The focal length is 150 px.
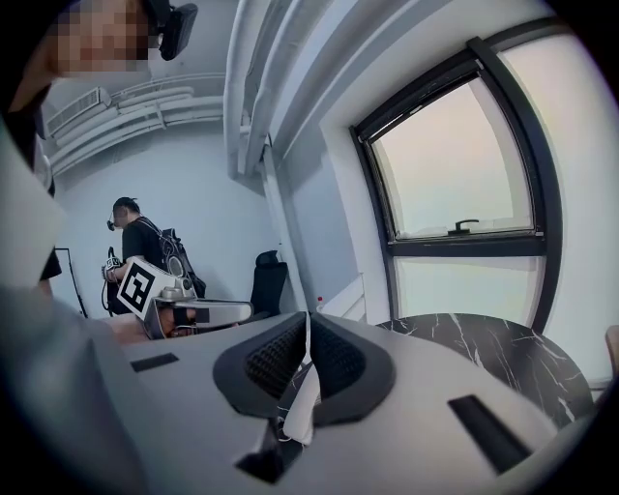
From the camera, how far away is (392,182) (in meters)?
0.85

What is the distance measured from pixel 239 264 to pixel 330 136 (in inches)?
58.24

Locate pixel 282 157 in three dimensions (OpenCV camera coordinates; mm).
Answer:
(-298, -923, 1404)

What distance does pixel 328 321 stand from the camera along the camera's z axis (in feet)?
0.30

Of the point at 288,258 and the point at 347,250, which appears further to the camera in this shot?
the point at 288,258

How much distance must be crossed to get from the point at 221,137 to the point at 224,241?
134.6cm

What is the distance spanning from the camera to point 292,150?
1206 millimetres

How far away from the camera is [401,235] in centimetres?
87.9

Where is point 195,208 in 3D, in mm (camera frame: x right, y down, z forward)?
(-1264, -395, 1345)

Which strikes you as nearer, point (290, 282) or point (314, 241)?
point (314, 241)

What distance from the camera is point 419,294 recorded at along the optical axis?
2.756 ft

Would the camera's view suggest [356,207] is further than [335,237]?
No

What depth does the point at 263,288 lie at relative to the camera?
1.41 meters

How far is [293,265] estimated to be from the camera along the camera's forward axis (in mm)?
1341

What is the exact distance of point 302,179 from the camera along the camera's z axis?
1.17 m

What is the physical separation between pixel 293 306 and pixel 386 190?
1.35 metres

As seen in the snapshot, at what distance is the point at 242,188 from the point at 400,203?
1.63 m
